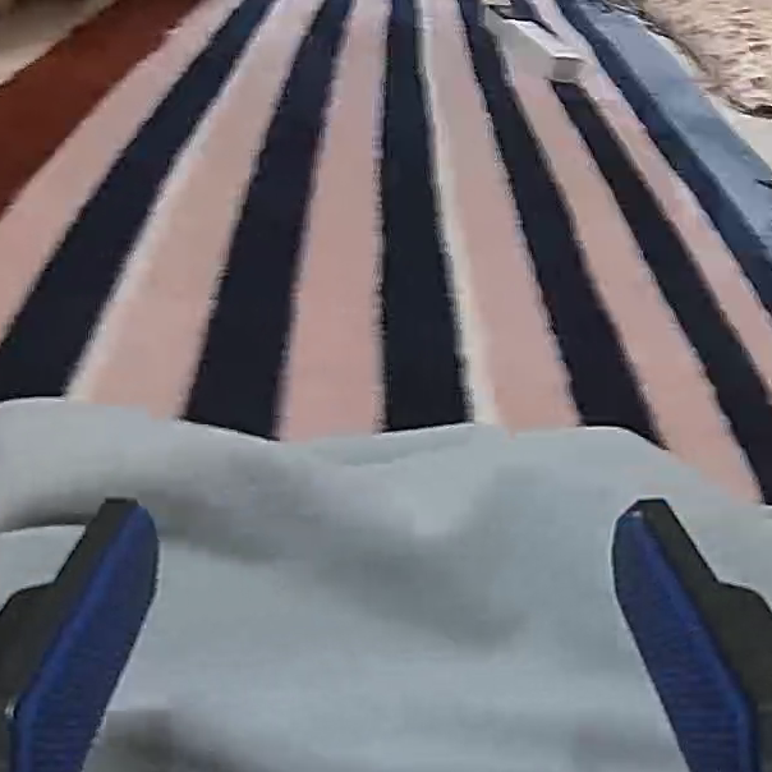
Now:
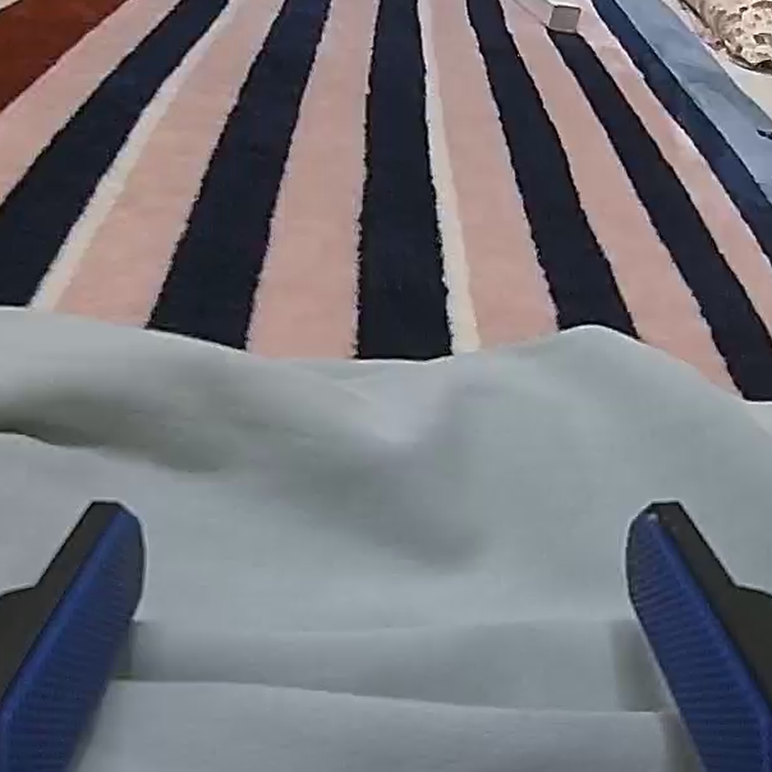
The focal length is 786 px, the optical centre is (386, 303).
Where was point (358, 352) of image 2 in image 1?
[384, 429]
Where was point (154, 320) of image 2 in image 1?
[189, 410]
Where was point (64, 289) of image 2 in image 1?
[101, 377]
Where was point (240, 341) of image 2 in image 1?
[274, 429]
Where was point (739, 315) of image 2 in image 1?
[741, 373]
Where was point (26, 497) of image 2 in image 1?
hidden
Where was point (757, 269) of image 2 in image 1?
[757, 324]
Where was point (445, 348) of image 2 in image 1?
[465, 419]
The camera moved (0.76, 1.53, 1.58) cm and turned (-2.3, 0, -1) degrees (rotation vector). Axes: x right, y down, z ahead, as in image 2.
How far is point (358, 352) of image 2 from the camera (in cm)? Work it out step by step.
Match in image 1: (384, 429)
Lens distortion: small
With the camera's turn undone = (384, 429) rotated by (2.3, 0, 1) degrees = (382, 397)
Disparity in y = 397 - 352 = 45 px
Pixels from centre = 397 - 303 = 94 px
Depth = (focal length * move down - pixels from centre * move ahead) / disparity = (786 * 1.53 - 94 * 1.58) / 45 = (1202.58 - 148.52) / 45 = 1054.06 / 45 = 23.4 cm
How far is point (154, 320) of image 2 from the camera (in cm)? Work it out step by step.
Match in image 1: (189, 410)
Lens distortion: too large to triangulate
Depth ≈ 23.3 cm
